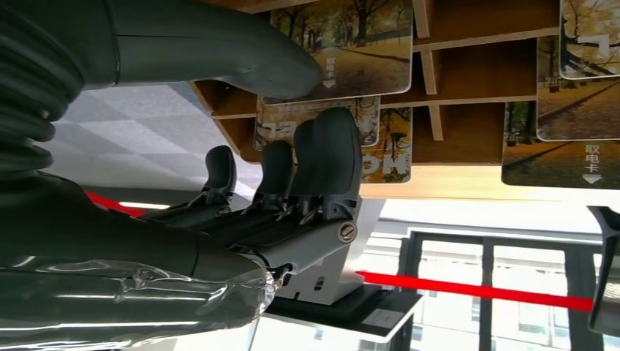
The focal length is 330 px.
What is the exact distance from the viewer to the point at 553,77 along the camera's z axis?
4.44 inches
